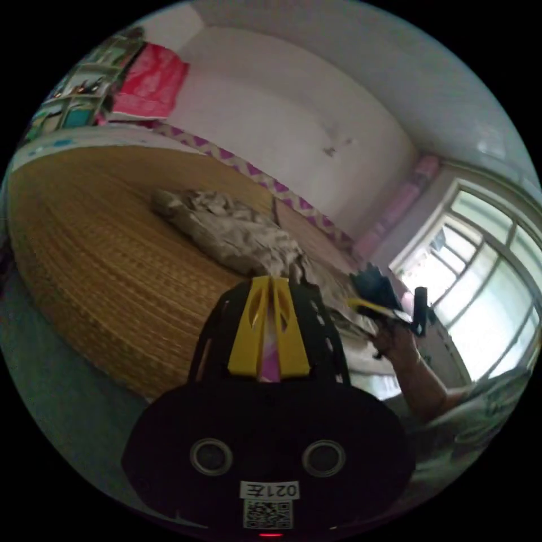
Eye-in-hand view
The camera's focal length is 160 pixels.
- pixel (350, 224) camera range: 2.24 m
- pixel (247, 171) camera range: 1.72 m
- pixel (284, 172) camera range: 1.79 m
